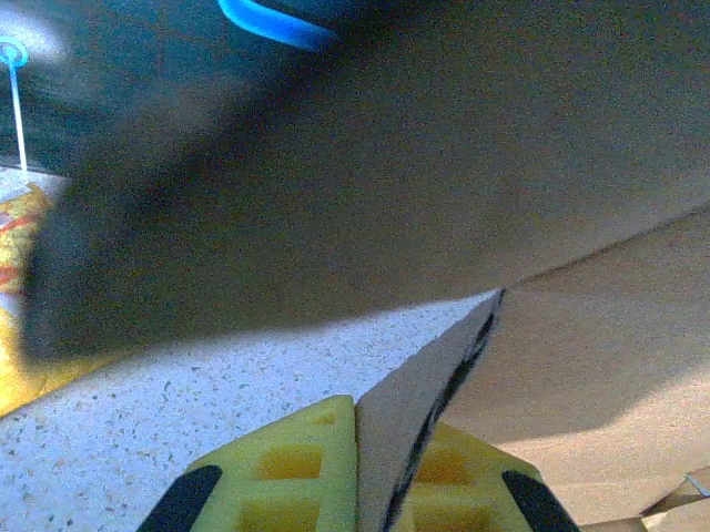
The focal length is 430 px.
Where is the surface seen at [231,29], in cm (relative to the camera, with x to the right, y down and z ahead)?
(-8.2, -15.7, 28.4)

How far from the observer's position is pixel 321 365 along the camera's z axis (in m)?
0.290

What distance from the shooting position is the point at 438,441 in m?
0.071

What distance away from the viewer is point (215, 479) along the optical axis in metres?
0.061

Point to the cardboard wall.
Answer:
[427, 388]

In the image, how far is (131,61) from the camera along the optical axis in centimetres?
28.4

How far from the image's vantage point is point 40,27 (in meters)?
0.261

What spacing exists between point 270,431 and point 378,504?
0.086 feet

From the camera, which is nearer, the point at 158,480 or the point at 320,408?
the point at 320,408

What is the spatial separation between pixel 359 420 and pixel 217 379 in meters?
0.198

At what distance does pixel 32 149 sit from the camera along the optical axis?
307 mm

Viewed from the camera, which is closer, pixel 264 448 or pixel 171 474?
pixel 264 448

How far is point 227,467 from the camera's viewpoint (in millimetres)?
64

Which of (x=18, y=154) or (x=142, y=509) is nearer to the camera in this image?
(x=142, y=509)

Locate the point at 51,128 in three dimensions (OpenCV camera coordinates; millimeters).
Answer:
(-214, -97, 301)

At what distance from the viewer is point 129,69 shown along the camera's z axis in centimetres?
28.7
